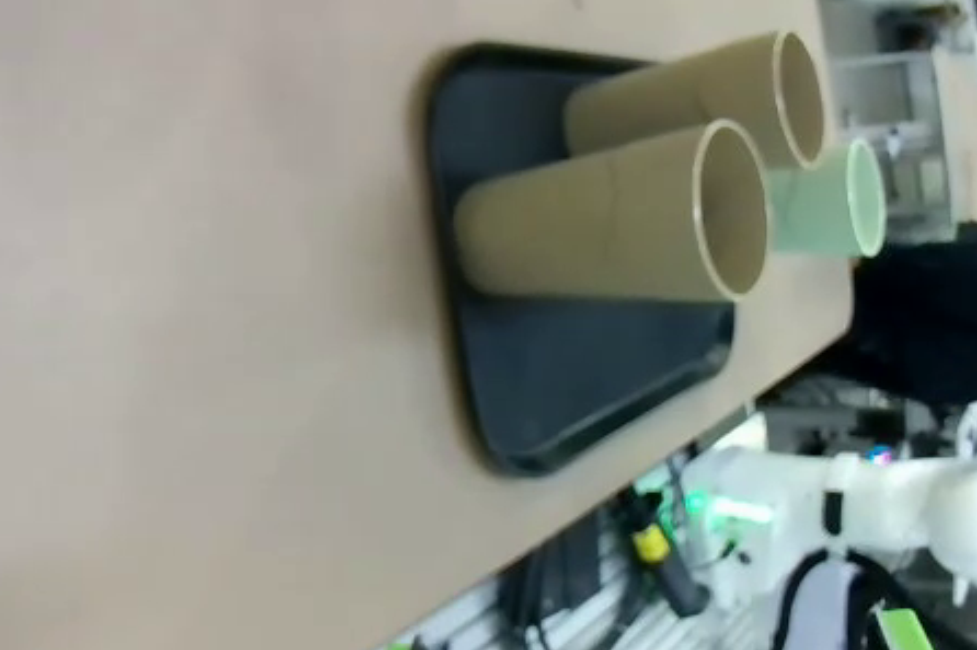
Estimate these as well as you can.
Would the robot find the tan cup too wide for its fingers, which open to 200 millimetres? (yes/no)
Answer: No
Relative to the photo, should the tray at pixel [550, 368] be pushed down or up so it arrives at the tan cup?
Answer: Up
